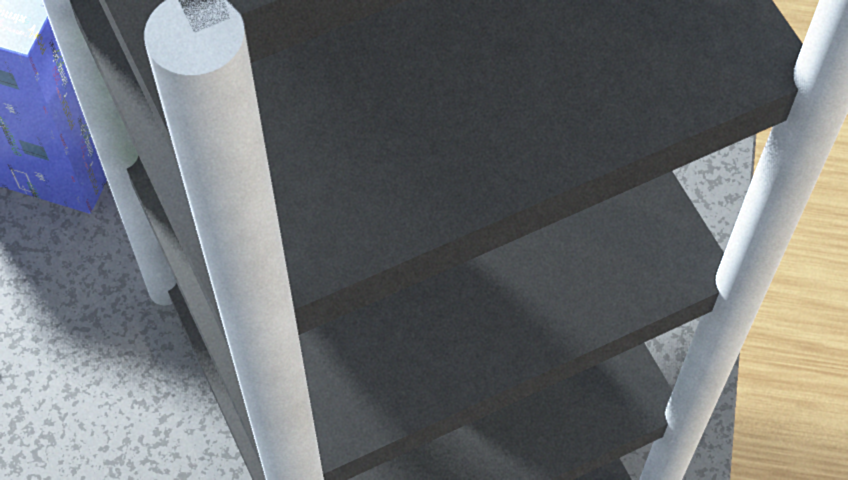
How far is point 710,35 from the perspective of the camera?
0.491 m

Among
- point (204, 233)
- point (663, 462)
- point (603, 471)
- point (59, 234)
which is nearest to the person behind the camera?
point (204, 233)

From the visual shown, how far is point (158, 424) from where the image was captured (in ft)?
2.991

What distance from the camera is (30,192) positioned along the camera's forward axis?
0.971 m

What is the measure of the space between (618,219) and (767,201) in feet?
0.310

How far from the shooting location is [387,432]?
0.587 meters

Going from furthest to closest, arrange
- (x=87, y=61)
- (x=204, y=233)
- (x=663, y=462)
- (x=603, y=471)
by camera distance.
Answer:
(x=603, y=471) → (x=663, y=462) → (x=87, y=61) → (x=204, y=233)

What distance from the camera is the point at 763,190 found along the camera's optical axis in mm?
537

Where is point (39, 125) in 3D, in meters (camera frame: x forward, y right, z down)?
(0.884, -0.209, -0.062)

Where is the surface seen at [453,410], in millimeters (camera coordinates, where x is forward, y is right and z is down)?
(591, 11, 62)

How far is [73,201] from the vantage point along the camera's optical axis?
0.962 meters

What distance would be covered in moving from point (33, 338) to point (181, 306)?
3.52 inches

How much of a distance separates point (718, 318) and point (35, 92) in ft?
1.318

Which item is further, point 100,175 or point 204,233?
point 100,175

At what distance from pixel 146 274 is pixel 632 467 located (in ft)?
0.955

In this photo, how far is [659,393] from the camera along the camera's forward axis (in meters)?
0.747

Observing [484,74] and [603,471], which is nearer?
[484,74]

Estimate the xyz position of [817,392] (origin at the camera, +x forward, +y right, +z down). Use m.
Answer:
(1.648, 0.399, 0.155)

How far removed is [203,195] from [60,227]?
62.8 cm

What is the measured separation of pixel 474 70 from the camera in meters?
0.486

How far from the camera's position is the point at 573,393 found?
74.7 cm

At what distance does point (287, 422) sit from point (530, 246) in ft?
0.526
